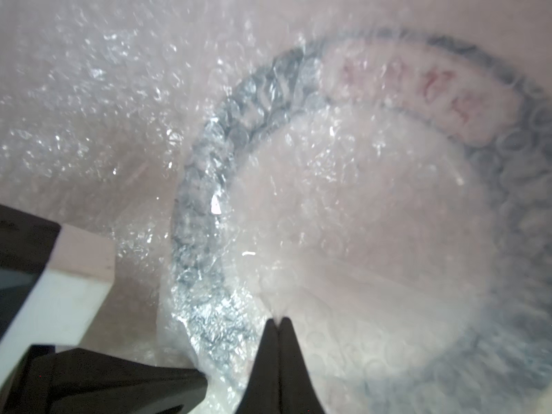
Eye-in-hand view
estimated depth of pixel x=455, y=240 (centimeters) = 12.0
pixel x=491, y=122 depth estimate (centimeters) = 10.5
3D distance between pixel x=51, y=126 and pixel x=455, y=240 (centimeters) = 24.1
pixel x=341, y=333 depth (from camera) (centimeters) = 13.8
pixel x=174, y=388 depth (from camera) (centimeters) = 13.6
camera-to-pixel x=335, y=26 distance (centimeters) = 10.6
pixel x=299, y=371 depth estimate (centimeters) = 6.8
